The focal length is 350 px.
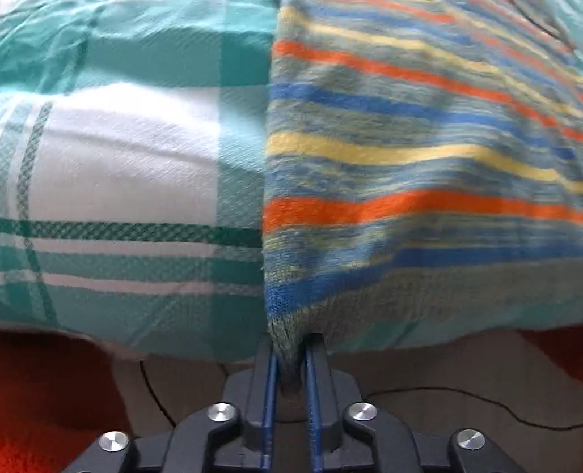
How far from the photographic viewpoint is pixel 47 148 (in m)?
0.106

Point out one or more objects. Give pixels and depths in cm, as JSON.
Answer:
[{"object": "striped knit garment", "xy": [413, 150], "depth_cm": 13.6}, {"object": "teal checked bedcover", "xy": [78, 150], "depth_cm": 10.9}]

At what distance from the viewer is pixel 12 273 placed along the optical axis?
106 millimetres

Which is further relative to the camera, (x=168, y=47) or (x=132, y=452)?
(x=168, y=47)

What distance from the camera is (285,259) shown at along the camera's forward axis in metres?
0.110

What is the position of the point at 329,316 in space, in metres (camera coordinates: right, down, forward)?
(0.013, 0.027, 0.114)

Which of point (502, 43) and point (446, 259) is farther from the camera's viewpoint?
point (502, 43)

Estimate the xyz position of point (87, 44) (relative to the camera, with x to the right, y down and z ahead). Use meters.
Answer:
(-0.105, -0.101, 0.139)

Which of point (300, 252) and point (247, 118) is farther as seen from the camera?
point (247, 118)

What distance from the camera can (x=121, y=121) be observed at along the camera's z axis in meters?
0.120

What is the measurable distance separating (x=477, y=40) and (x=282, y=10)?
159mm

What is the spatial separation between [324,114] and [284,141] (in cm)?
2.6

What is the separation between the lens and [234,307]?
0.132 m

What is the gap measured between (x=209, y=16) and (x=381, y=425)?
0.193 metres

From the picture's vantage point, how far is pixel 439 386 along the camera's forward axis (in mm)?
632

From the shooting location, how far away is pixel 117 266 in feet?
0.380

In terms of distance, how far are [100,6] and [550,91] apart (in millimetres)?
334

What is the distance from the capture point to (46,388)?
6.71 inches
